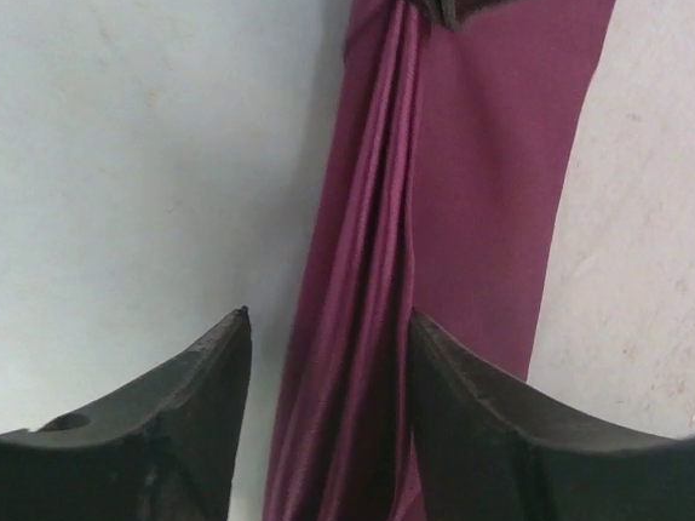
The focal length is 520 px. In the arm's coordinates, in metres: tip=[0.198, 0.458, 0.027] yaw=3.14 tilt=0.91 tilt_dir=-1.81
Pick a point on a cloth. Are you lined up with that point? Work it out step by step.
Cloth: pixel (461, 99)
Where the gripper would land if lowered straight down: (323, 322)
Gap right in the image ~ 0.049 m
Gap up in the image ~ 0.070 m
Image right, in the arm's axes = (cos(yaw), sin(yaw)) = (cos(3.14), sin(3.14)) = (-1.000, 0.002)
Image up, in the arm's axes = (-sin(yaw), cos(yaw)) = (-0.002, -1.000)
Move = gap right * image right + gap up * image up = 0.049 * (-1.000, 0.002) + 0.070 * (-0.002, -1.000) = (-0.049, -0.070) m
Goal = tip + move = (0.198, 0.458) + (-0.049, -0.070) = (0.149, 0.388) m
Length of the move = sqrt((-0.049)**2 + (-0.070)**2) = 0.085 m
Lined up (within 0.02 m)? 0.085 >= 0.02, so no
